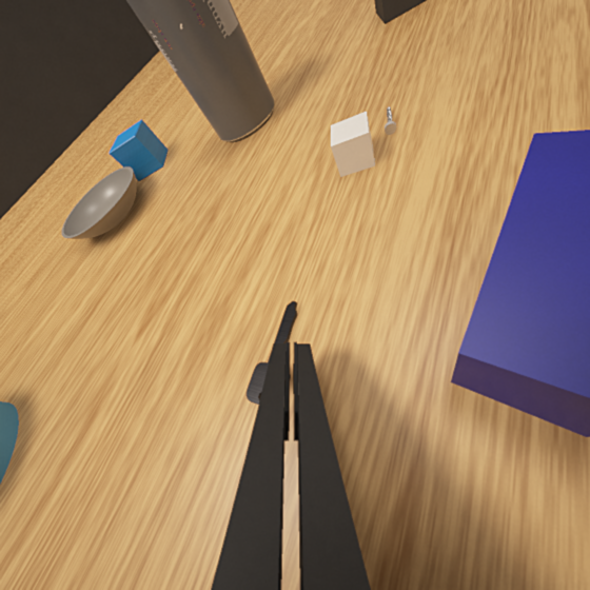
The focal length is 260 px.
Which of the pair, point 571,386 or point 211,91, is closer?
point 571,386

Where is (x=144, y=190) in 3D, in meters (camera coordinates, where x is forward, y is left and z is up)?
(0.300, 0.171, 0.120)

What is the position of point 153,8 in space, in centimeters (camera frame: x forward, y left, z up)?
(17.8, 9.6, 19.4)

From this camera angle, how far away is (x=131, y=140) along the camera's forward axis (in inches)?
11.13

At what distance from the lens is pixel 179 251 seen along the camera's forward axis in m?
0.21

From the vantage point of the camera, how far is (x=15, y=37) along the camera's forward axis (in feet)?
1.79

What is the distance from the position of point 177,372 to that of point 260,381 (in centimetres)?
5.8

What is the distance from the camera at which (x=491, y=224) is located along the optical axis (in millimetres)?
114

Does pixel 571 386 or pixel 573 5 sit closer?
pixel 571 386

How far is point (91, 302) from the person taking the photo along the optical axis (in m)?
0.23

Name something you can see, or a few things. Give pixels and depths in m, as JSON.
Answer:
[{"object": "bolt", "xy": [391, 125], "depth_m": 0.165}, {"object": "bowl", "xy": [100, 204], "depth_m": 0.314}, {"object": "can", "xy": [211, 61], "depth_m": 0.203}, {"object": "block", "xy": [538, 292], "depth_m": 0.064}, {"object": "cube", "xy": [139, 151], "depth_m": 0.292}, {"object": "key", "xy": [261, 366], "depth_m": 0.123}]

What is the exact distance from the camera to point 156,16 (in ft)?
0.60

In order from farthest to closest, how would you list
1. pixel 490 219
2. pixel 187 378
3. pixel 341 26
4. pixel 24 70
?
pixel 24 70 > pixel 341 26 > pixel 187 378 > pixel 490 219

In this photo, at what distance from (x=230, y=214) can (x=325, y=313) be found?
0.12 metres

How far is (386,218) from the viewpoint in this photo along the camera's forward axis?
0.456ft

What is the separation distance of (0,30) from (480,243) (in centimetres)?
94.0

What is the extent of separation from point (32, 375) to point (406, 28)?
0.42 m

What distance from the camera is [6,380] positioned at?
22.4 cm
